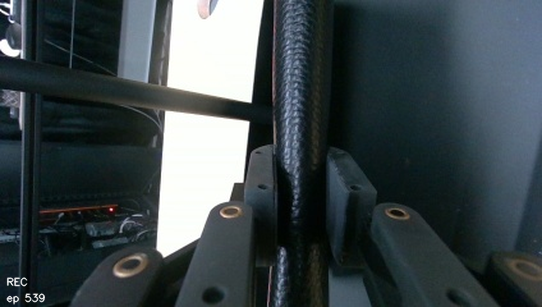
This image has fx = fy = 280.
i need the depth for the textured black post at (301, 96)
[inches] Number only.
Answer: 3.7
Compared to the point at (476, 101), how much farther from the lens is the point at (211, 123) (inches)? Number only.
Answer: 6.2
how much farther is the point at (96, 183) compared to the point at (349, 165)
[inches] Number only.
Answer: 54.1
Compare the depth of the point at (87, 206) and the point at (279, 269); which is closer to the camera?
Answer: point at (279, 269)
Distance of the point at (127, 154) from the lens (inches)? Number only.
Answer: 57.1
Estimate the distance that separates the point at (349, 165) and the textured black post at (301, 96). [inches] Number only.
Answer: 1.1
